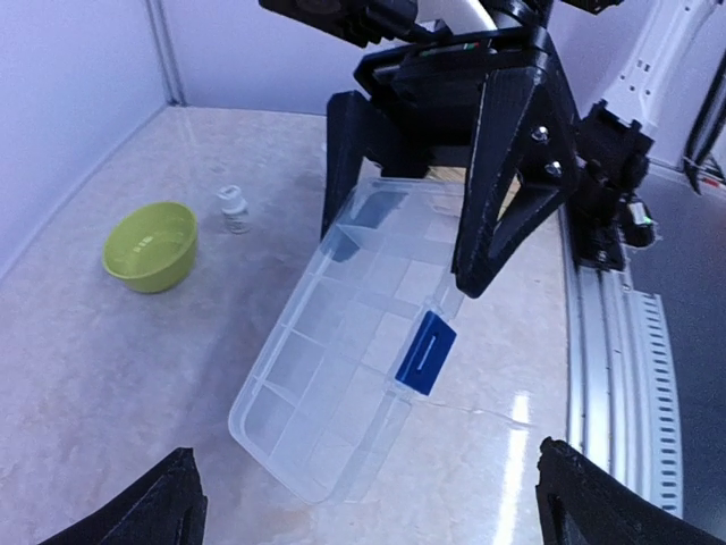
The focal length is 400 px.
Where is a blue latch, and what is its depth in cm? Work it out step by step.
Location: (420, 369)
Endpoints: (411, 386), (443, 321)
Apparent size = sqrt((443 - 411)^2 + (386 - 321)^2) = 72 px
Real size: about 2.3 cm
Depth = focal length * real size / apparent size = 400 * 2.3 / 72 = 12.8 cm
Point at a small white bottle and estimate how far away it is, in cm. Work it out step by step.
Location: (235, 209)
Endpoints: (229, 185), (241, 233)
Apparent size = sqrt((241 - 229)^2 + (233 - 185)^2) = 49 px
Real size: about 5.6 cm
Depth = focal length * real size / apparent size = 400 * 5.6 / 49 = 45.7 cm
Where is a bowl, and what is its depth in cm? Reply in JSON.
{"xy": [150, 250], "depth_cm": 41.7}
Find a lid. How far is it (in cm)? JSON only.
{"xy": [361, 337], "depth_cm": 13.8}
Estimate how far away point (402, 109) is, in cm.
17.9
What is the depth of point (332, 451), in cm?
12.0
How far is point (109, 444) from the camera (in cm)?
28.6
